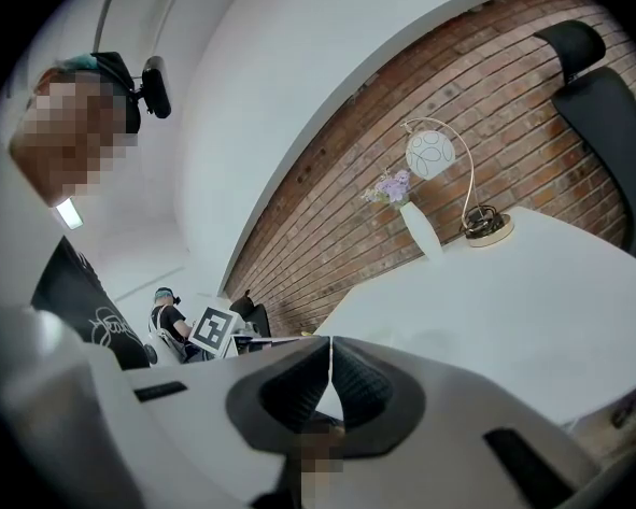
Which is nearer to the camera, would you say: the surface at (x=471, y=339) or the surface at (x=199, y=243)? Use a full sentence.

Looking at the surface at (x=471, y=339) and the surface at (x=199, y=243), what sits nearer the lens is the surface at (x=471, y=339).

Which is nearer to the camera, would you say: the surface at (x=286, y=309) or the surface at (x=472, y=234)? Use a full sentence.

Looking at the surface at (x=286, y=309) and the surface at (x=472, y=234), what sits nearer the lens is the surface at (x=472, y=234).

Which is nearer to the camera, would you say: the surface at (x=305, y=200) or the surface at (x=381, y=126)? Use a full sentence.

Looking at the surface at (x=305, y=200) and the surface at (x=381, y=126), what sits nearer the lens is the surface at (x=381, y=126).

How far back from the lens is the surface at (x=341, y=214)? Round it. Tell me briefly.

The scene depth at the surface at (x=341, y=214) is 76 centimetres.

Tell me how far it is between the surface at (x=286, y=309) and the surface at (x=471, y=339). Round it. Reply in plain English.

Straight-line distance, the surface at (x=286, y=309) to the surface at (x=471, y=339): 139 centimetres.

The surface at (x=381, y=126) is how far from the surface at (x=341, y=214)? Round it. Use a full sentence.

The distance of the surface at (x=341, y=214) from the surface at (x=381, y=126) is about 42 centimetres.

